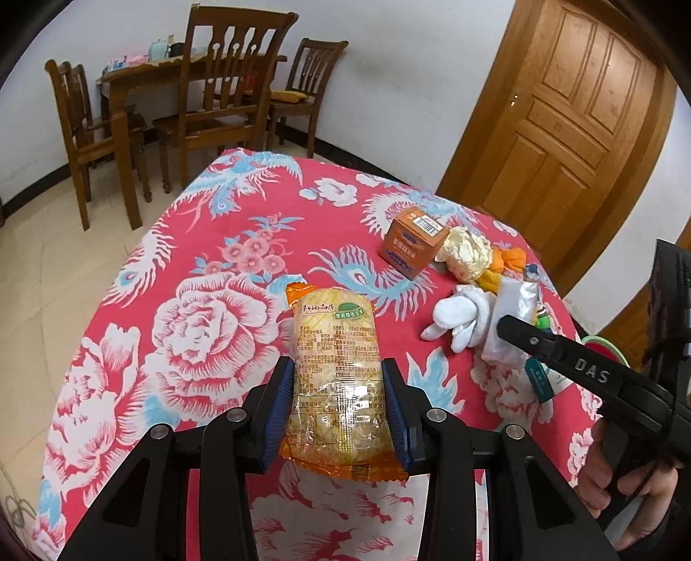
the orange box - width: 4.8cm
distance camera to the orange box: 22.1cm
